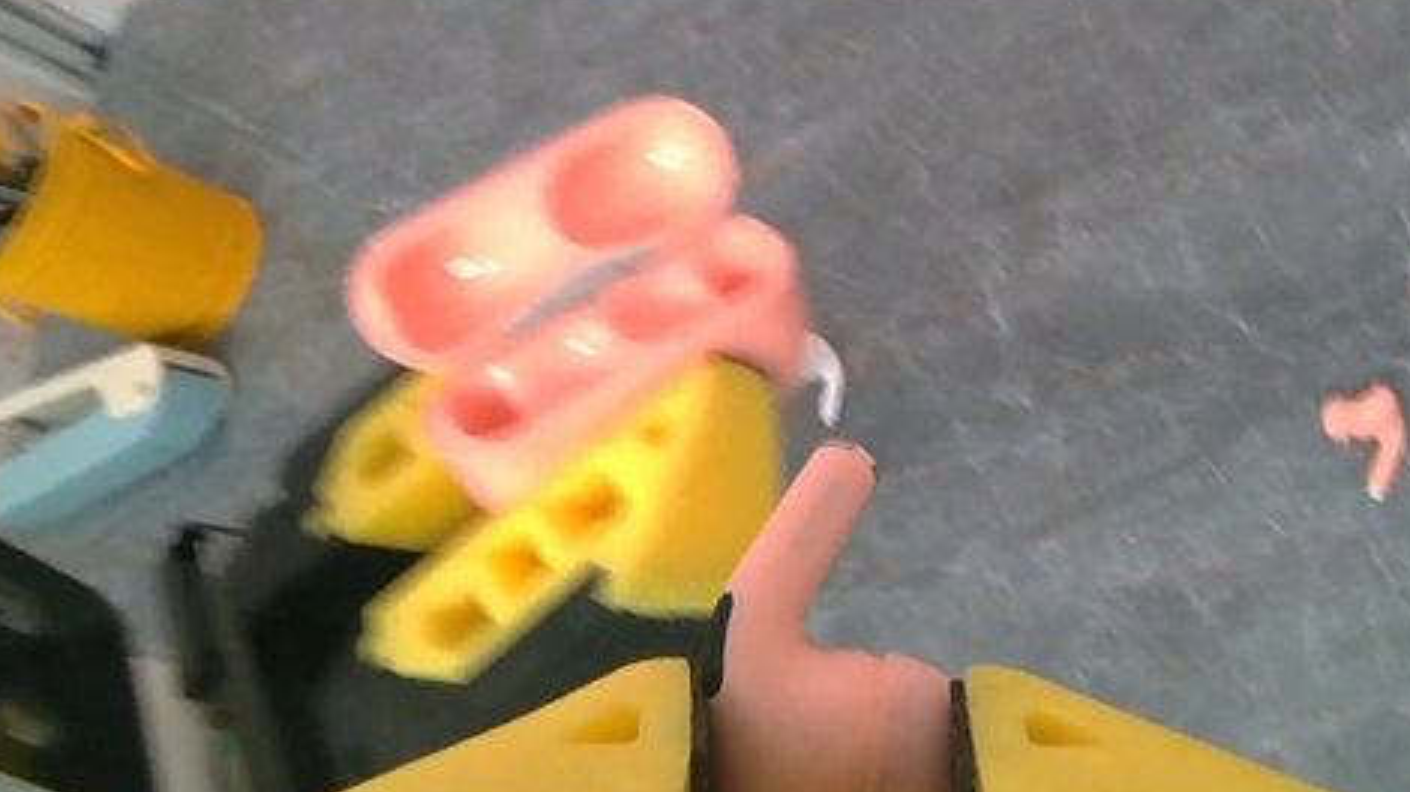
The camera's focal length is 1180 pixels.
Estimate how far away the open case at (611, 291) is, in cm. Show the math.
Real span ≈ 5.4 cm
Endpoints: (440, 382), (752, 217)
Apparent span = √((752 - 440)² + (382 - 217)²) = 353 px
Depth = focal length × real span / apparent span = 1180 × 5.4 / 353 = 18.1 cm
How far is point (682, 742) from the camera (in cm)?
7.6
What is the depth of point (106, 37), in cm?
82.0
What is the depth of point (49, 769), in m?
0.132
